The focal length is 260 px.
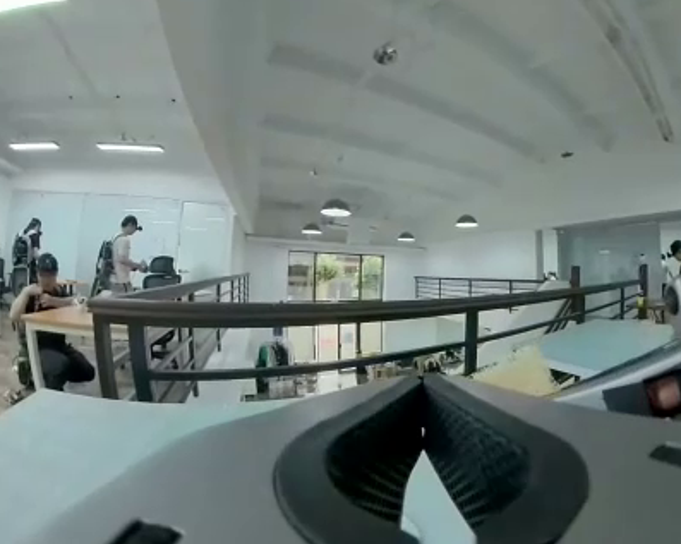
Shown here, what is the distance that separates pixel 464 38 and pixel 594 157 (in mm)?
3989

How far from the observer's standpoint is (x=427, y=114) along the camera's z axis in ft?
11.190

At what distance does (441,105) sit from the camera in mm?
3170

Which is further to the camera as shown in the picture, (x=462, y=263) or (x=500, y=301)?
(x=462, y=263)

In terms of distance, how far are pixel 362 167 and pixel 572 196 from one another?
4.529m

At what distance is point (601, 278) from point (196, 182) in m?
8.145

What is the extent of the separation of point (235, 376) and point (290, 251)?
18.483 feet

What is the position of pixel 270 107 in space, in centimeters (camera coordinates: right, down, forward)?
(-118.5, -242.7, 360.6)

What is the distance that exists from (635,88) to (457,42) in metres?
2.403

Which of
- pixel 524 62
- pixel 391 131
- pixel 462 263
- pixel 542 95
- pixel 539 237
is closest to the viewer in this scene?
pixel 524 62

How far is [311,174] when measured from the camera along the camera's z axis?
5.443 m

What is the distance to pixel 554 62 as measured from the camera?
1.750 m

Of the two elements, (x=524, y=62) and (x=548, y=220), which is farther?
(x=548, y=220)

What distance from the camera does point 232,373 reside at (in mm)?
943

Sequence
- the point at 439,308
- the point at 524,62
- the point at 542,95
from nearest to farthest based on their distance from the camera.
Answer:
the point at 439,308 → the point at 524,62 → the point at 542,95

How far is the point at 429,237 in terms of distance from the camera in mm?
6307

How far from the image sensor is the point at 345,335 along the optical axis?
253.27 inches

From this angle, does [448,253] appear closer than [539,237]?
No

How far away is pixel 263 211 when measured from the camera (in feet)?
21.127

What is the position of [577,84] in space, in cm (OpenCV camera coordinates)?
(286.0, -248.8, 189.4)

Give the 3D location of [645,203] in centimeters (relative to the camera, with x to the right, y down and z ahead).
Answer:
(541.6, -124.0, 245.8)

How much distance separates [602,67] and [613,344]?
10.886ft

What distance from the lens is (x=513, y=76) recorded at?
2209 mm
